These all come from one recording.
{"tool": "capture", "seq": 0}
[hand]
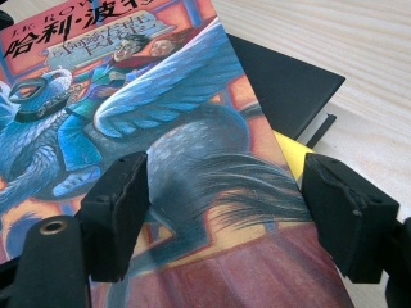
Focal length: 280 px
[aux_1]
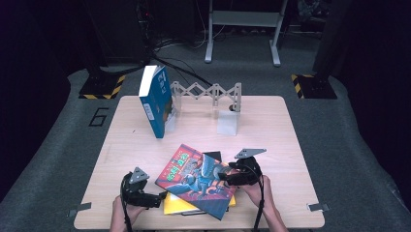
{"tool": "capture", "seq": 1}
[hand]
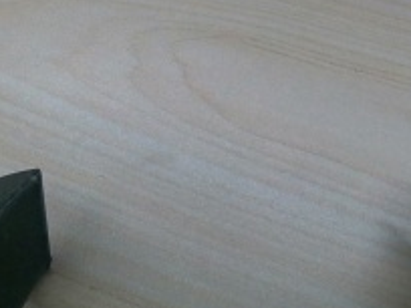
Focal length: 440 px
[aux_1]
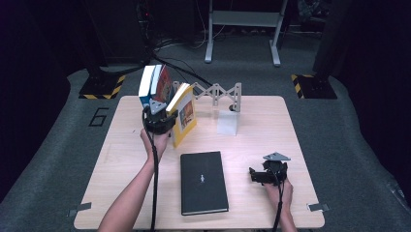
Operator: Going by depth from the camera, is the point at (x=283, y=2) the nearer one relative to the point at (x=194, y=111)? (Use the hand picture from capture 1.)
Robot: nope
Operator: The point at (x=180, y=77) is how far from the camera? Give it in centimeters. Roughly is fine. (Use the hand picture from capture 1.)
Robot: about 13cm
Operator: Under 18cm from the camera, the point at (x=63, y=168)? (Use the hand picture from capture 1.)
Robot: yep
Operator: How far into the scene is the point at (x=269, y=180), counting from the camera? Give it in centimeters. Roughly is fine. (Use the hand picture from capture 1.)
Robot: about 11cm
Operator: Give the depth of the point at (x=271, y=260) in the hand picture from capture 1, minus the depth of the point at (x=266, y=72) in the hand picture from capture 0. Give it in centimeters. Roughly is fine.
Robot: -7cm
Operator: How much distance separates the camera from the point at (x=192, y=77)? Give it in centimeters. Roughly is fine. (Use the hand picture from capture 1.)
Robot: about 13cm
